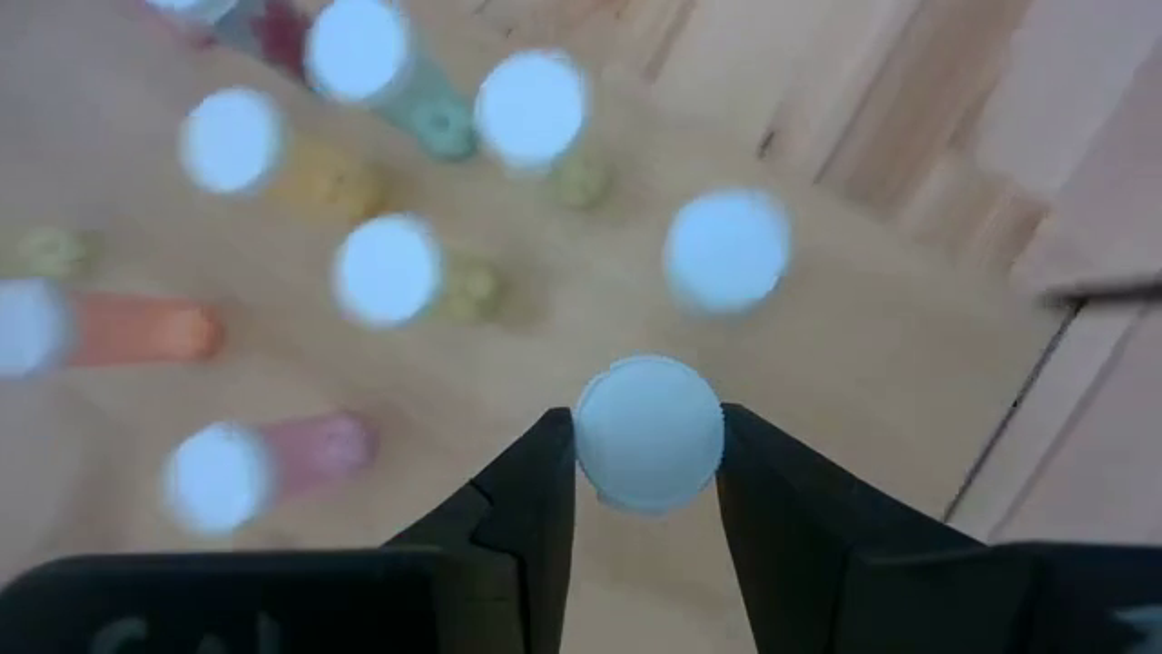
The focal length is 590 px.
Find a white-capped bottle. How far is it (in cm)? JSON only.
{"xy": [649, 433], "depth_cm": 10.0}
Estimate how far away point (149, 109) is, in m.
0.225
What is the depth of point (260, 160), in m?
0.147
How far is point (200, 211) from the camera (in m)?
0.221
